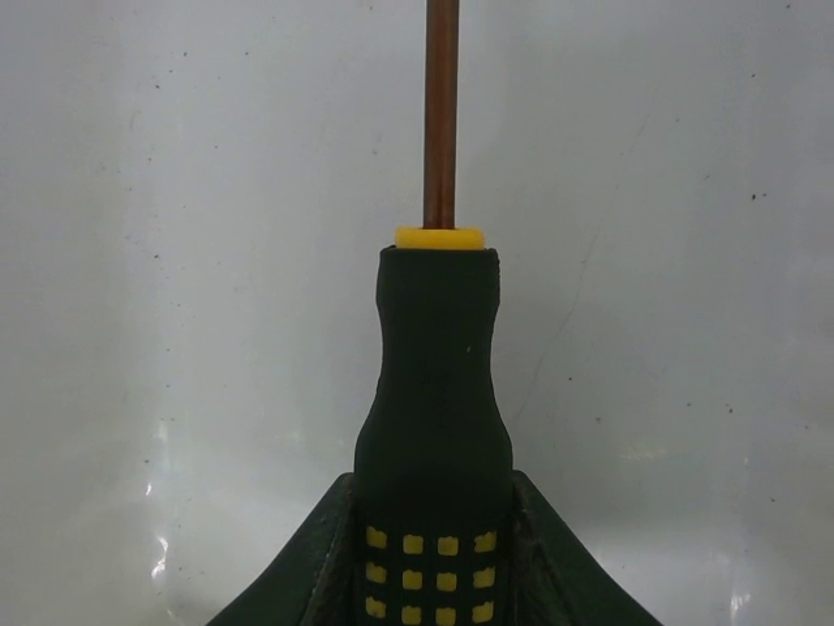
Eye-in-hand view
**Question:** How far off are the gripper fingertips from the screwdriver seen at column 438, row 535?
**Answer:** 2.2 cm.

